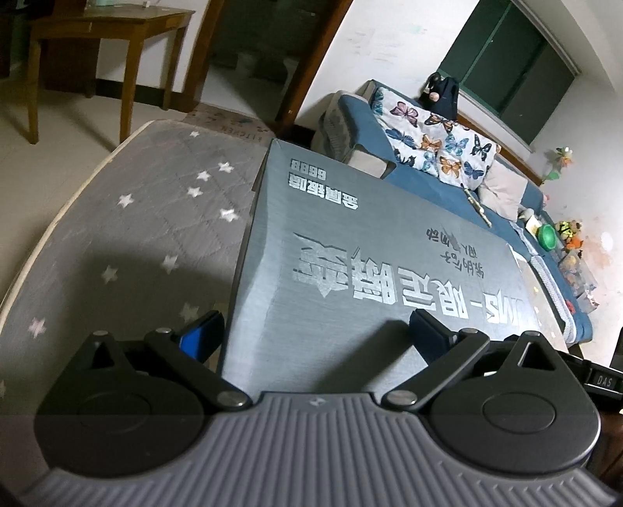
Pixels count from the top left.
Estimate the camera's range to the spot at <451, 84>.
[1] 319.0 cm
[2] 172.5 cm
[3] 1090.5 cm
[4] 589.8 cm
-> [2]
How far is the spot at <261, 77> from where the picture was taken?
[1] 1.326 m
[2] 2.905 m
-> [2]
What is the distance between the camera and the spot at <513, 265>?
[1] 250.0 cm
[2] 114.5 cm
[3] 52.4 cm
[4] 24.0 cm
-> [4]
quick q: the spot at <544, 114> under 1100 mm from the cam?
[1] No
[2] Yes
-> [1]
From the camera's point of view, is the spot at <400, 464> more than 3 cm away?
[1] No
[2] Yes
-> [2]
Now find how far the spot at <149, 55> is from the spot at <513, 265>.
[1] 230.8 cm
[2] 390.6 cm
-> [1]
